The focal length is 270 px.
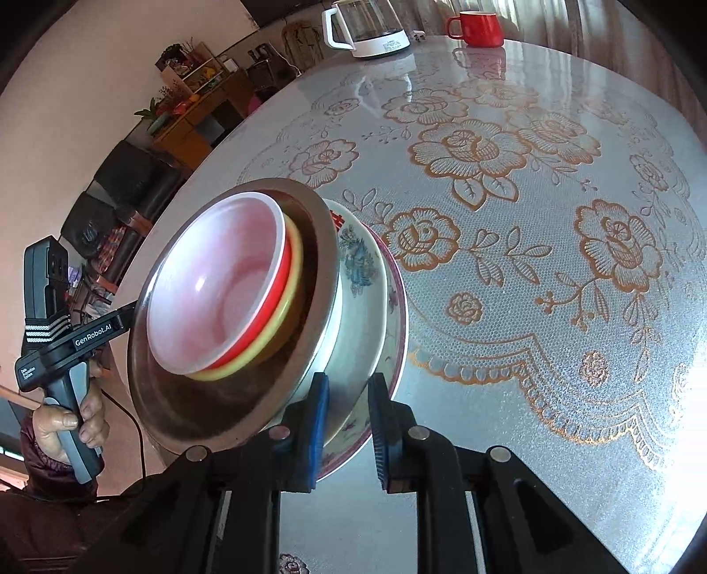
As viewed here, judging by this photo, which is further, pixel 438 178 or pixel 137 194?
pixel 137 194

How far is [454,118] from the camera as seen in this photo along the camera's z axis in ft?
0.75

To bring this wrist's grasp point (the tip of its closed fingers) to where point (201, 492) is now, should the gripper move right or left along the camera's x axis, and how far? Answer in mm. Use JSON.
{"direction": "left", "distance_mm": 38}

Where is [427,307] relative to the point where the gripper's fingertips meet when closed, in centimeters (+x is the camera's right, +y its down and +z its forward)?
(4.9, -3.7, 3.5)

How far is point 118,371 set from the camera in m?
0.29

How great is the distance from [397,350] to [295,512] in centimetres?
12.9

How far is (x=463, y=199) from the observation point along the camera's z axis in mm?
184

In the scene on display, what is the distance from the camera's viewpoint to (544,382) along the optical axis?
12.0 centimetres

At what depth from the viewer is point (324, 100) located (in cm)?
35.4

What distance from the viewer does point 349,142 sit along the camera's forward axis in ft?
0.88

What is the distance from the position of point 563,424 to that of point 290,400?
14.5cm

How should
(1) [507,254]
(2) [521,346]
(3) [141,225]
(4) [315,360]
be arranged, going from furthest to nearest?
(3) [141,225]
(1) [507,254]
(2) [521,346]
(4) [315,360]

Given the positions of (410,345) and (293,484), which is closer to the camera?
(293,484)

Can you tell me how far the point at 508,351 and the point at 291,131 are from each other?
1.291ft

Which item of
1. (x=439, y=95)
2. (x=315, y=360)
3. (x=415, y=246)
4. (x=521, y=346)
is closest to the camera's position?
(x=315, y=360)

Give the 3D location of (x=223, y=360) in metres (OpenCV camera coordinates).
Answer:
(-0.054, 0.023, 0.108)

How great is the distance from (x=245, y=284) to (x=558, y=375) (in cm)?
19.9

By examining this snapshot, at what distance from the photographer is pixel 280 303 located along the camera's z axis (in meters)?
0.11

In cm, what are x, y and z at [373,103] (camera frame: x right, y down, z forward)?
(3.6, -28.0, 29.4)

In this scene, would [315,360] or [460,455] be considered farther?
[315,360]

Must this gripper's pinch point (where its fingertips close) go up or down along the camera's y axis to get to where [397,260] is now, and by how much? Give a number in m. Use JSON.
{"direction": "up", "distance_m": 0.070}

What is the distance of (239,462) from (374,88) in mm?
466

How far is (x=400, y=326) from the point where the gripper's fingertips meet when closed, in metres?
0.04

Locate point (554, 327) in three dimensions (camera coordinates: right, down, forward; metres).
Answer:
(0.123, 0.011, 0.128)

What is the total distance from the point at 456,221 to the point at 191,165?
2.81 metres

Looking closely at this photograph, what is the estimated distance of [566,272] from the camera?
135mm

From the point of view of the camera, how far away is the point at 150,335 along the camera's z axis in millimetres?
132
